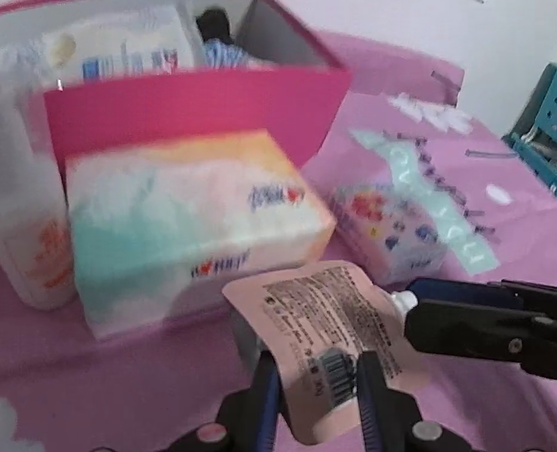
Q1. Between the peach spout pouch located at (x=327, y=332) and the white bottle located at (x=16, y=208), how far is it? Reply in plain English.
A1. distance from the white bottle located at (x=16, y=208) to the peach spout pouch located at (x=327, y=332) is roughly 0.135 meters

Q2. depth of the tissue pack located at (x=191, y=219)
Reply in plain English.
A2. The range from the camera to the tissue pack located at (x=191, y=219) is 0.156 meters.

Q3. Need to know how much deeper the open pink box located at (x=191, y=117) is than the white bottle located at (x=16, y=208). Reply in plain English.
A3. The depth of the open pink box located at (x=191, y=117) exceeds that of the white bottle located at (x=16, y=208) by 0.074 meters.

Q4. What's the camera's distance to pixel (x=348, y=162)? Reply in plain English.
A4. Along the camera's viewing axis, pixel (x=348, y=162) is 0.313 meters out.

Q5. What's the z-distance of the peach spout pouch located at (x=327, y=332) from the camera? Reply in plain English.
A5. The camera is separated from the peach spout pouch located at (x=327, y=332) by 0.131 meters.

